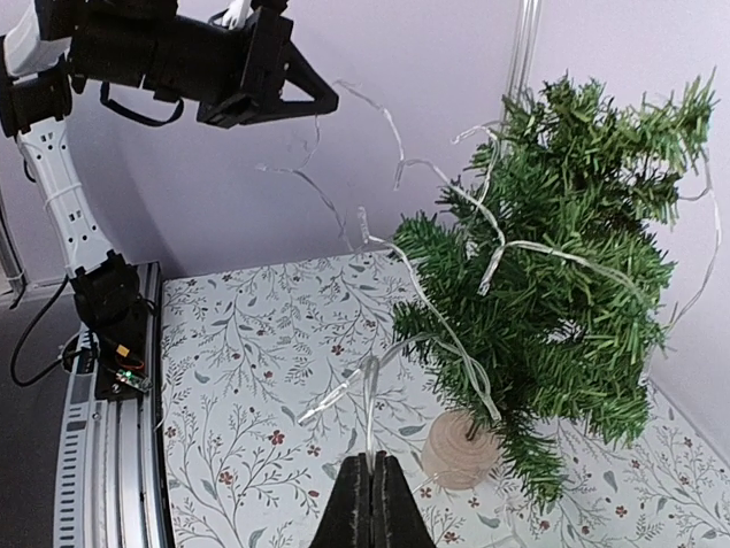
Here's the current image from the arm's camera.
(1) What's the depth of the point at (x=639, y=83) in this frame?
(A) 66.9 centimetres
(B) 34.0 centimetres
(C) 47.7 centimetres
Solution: (C)
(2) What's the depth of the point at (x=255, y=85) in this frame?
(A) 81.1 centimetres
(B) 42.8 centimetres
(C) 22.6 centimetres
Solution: (C)
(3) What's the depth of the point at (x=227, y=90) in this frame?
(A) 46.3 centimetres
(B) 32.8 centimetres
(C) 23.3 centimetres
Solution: (C)
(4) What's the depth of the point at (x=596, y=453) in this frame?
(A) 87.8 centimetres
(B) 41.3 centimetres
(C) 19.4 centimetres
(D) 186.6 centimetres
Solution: (B)
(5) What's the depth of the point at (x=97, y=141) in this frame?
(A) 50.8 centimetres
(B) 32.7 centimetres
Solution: (A)
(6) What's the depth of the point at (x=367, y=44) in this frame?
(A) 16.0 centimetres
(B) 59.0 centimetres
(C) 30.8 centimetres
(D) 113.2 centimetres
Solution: (B)
